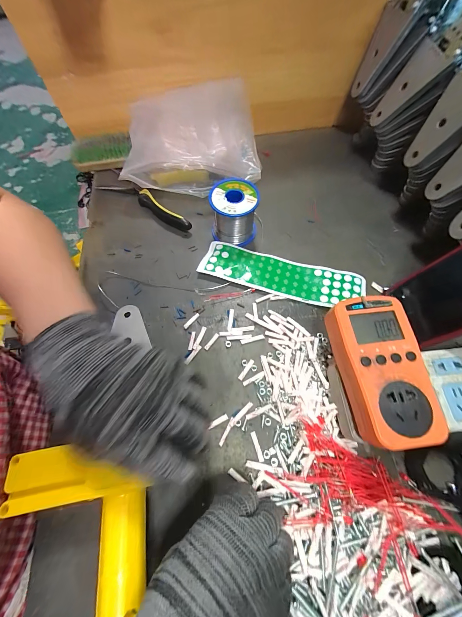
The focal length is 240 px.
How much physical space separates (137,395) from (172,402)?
2.6cm

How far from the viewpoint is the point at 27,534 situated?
24.0 centimetres

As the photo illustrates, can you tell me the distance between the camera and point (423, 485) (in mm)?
231

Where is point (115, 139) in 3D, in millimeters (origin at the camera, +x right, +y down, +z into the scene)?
(-202, -293, 426)

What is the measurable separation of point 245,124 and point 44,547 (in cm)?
53.8

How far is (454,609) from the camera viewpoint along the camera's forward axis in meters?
0.194

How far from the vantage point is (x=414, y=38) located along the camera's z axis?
331 millimetres

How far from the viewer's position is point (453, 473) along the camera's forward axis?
0.791ft

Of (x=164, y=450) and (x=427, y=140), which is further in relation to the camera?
(x=427, y=140)

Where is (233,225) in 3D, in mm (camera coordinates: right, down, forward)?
(3, -111, 330)

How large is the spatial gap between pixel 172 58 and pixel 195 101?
0.242ft

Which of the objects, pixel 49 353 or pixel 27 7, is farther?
pixel 27 7

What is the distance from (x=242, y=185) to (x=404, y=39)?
0.980ft

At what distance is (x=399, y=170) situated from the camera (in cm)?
41.0

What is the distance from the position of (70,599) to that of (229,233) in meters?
0.399

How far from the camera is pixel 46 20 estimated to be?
0.984 feet

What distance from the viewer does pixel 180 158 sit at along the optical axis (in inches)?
13.81

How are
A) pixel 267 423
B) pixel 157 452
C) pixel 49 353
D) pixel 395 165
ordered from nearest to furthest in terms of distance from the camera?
1. pixel 157 452
2. pixel 49 353
3. pixel 267 423
4. pixel 395 165

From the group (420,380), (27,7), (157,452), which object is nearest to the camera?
(157,452)

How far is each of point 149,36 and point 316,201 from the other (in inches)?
13.37

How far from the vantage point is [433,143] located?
12.27 inches

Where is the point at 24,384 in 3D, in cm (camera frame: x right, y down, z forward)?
(-23.2, 8.6, 27.6)

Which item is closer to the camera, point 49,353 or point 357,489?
point 49,353
